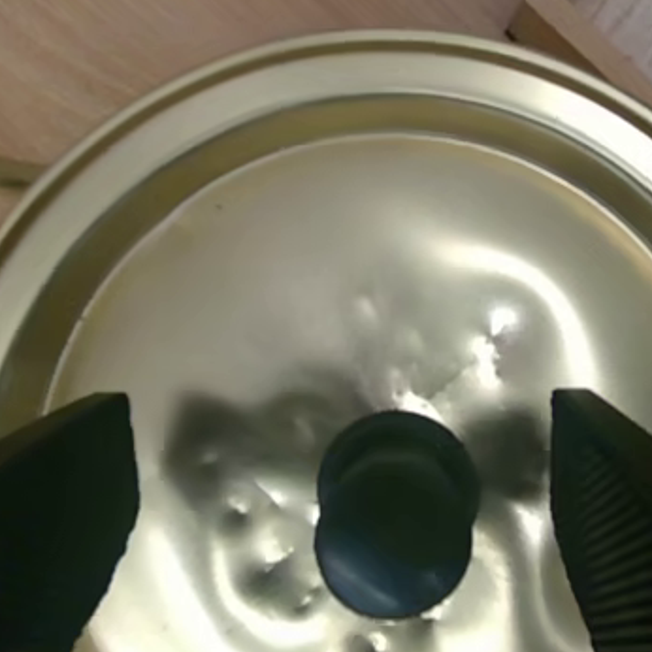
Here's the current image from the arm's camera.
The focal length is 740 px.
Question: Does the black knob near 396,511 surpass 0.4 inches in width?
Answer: Yes

